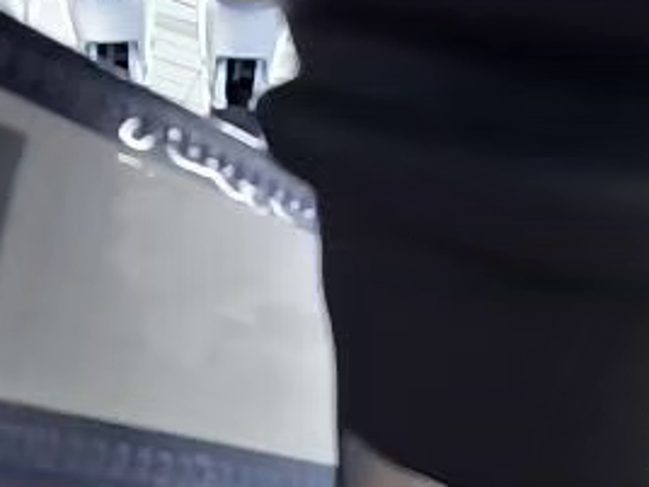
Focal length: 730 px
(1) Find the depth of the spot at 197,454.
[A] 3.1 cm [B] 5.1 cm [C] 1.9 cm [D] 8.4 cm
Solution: D
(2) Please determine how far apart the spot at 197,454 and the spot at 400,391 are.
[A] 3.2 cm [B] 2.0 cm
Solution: A
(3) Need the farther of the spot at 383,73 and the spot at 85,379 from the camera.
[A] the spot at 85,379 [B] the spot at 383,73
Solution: A
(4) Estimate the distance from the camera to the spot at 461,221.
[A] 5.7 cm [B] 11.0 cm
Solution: A
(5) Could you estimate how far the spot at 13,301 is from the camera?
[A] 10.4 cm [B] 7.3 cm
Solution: B
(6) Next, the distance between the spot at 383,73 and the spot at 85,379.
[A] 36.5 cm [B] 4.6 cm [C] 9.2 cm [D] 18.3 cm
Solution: B
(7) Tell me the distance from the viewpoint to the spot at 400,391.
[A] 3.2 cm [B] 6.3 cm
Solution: B
